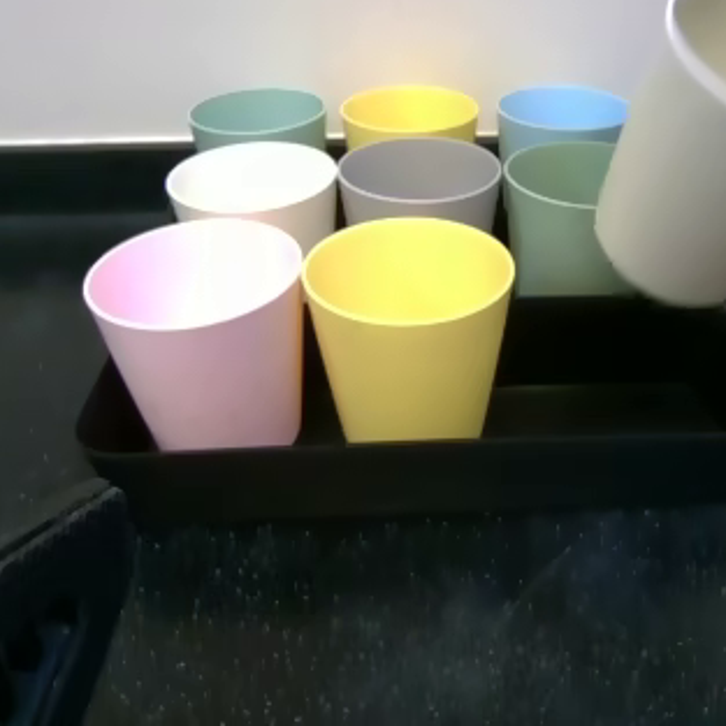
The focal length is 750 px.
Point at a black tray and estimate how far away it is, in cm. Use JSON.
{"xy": [641, 409], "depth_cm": 33.1}
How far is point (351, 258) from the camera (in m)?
0.281
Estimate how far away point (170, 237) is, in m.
0.281
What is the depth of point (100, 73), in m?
0.449
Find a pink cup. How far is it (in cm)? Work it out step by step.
Location: (193, 293)
Opposite edges: (192, 223), (192, 448)
Apparent size = 448 - 223 = 225 px
Actual size ≈ 8.4 cm
Distance = focal length × actual size / apparent size = 750 × 8.4 / 225 = 28.0 cm
